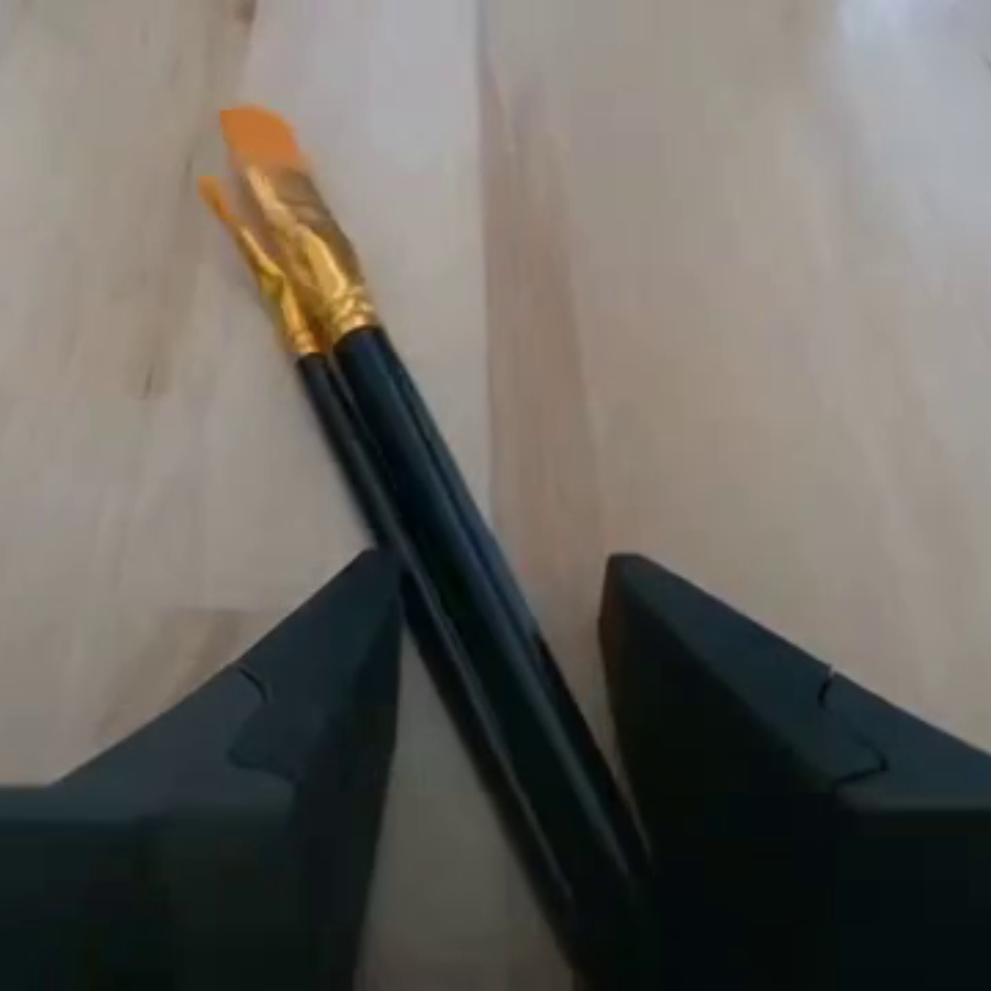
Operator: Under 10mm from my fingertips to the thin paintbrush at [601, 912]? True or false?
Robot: false
